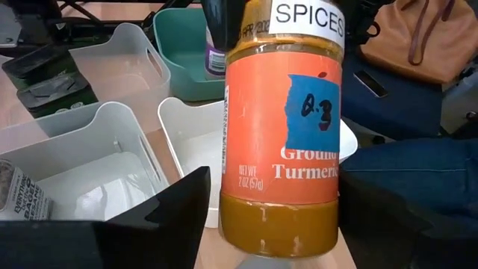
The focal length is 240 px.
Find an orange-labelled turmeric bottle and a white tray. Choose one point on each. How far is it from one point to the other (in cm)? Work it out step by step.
Orange-labelled turmeric bottle: at (279, 204), depth ≈ 8.0 cm
White tray: at (193, 131), depth ≈ 32.1 cm
Difference in the image plane ≈ 8.2 cm
Depth difference = 32.1 - 8.0 = 24.1 cm
Straight-line distance = sqrt(difference in the image plane^2 + depth difference^2) = sqrt(8.2^2 + 24.1^2) = 25.5 cm
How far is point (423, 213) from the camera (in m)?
0.065
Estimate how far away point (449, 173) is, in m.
0.534
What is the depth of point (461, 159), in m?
0.550
